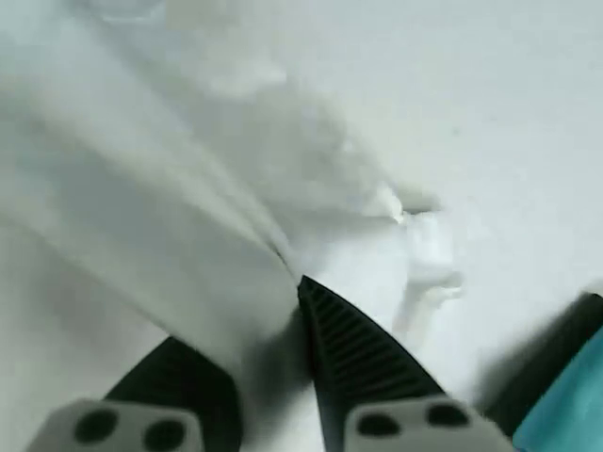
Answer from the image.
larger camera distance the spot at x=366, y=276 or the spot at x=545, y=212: spot at x=545, y=212
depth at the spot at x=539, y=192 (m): 0.27
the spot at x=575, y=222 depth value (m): 0.27
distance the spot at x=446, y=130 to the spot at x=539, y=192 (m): 0.07
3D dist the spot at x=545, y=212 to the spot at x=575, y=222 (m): 0.02
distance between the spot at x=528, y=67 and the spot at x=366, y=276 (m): 0.17
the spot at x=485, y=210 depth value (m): 0.26
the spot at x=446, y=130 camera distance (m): 0.25
